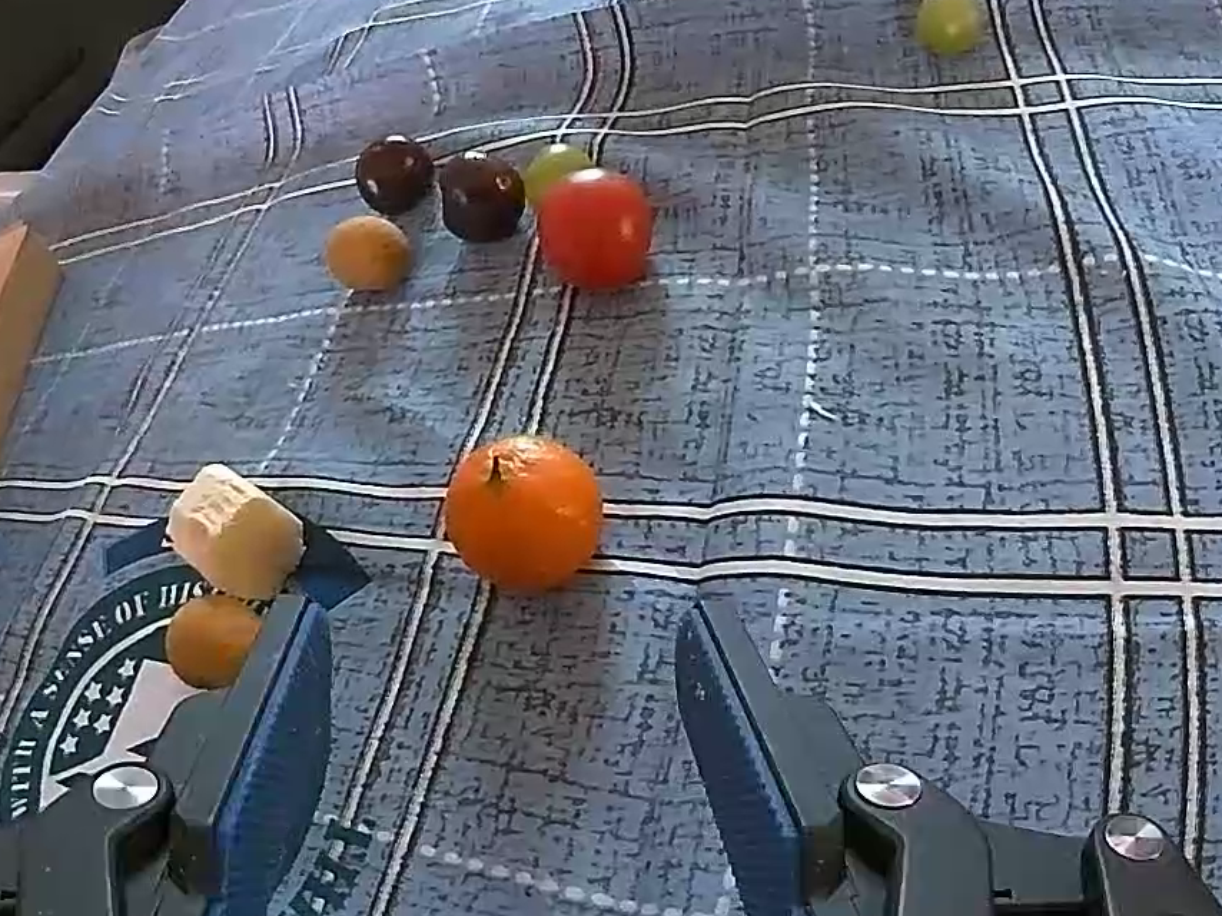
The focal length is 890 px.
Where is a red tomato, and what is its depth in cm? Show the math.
Location: (594, 228)
Edges: (595, 169), (595, 292)
Apparent span = 292 − 169 = 123 px
Real span ≈ 3.4 cm
Distance from the camera = focal length × real span ÷ apparent span = 890 × 3.4 ÷ 123 = 24.6 cm
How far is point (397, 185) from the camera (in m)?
0.310
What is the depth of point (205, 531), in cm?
21.5
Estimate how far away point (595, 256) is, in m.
0.236
